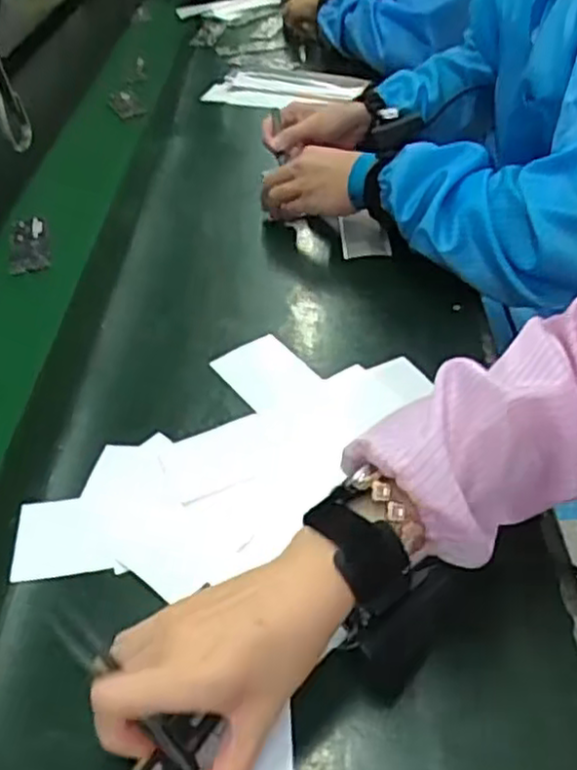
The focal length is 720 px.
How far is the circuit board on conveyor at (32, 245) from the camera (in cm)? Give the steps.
Edges: (29, 217), (29, 273)
True size ≈ 6.3 cm
Size in the image = 273 − 217 = 56 px
Distance = focal length × true size / size in the image = 720 × 6.3 / 56 = 81.0 cm
